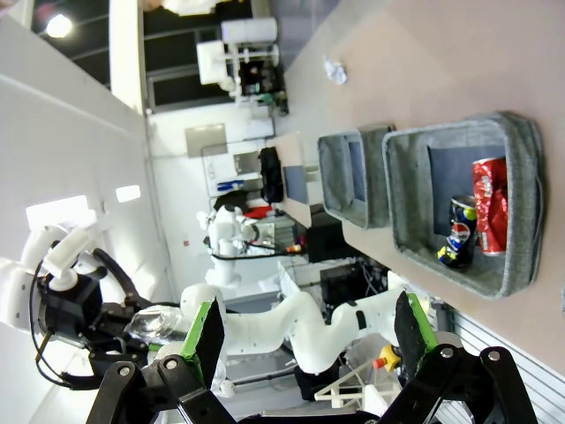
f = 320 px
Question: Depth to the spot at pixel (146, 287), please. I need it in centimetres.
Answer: ~424.4 cm.

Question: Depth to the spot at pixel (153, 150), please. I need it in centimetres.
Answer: ~572.6 cm.

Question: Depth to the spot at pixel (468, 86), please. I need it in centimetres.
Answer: ~39.9 cm.

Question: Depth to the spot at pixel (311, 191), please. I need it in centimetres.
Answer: ~196.7 cm.

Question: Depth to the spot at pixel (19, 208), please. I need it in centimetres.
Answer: ~166.0 cm.

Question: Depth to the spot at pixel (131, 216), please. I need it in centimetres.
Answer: ~427.4 cm.

